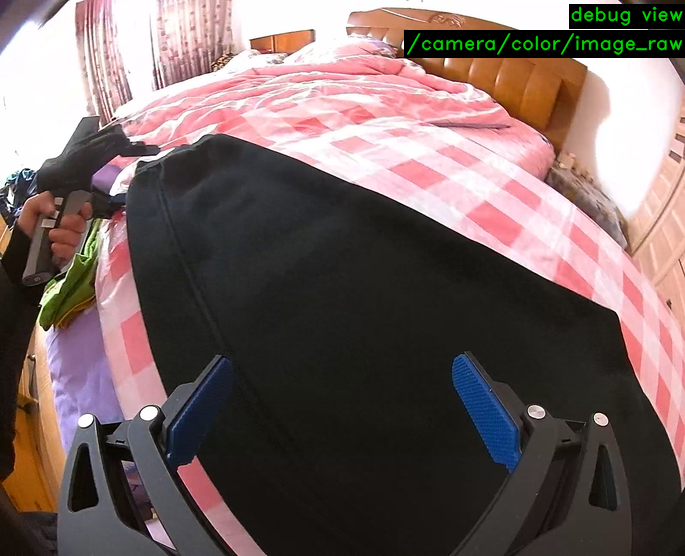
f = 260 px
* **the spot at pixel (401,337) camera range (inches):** 7
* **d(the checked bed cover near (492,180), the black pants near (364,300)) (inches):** 11
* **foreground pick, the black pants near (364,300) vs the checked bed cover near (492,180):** black pants
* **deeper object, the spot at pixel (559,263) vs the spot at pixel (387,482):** spot at pixel (559,263)
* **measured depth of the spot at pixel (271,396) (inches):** 6
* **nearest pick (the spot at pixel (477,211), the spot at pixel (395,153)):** spot at pixel (477,211)
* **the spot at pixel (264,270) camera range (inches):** 8
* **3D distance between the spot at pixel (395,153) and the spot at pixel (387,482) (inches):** 15
